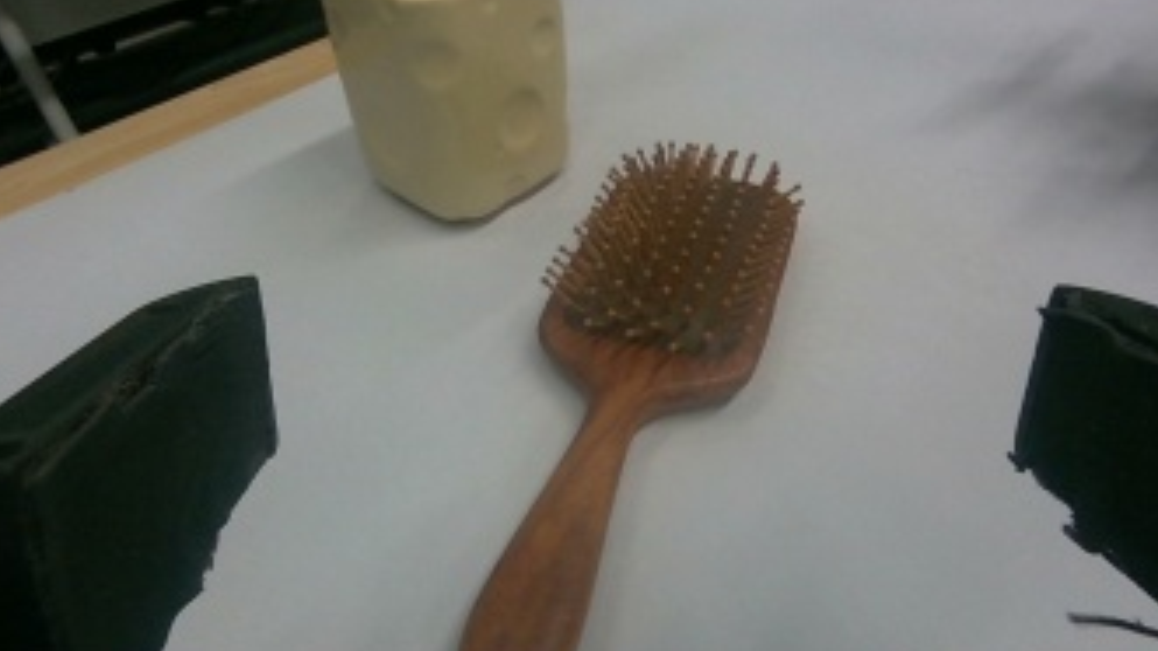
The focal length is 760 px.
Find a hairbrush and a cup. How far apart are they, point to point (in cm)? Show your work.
Hairbrush: at (652, 323), depth ≈ 27.3 cm
Cup: at (442, 8), depth ≈ 28.6 cm
Offset in the image plane ≈ 14.1 cm
Depth offset = 28.6 - 27.3 = 1.3 cm
Distance = √(offset in the image plane² + depth offset²) = √(14.1² + 1.3²) = 14.2 cm
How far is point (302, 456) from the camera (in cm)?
26.6
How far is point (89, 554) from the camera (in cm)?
6.1
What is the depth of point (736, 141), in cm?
40.3
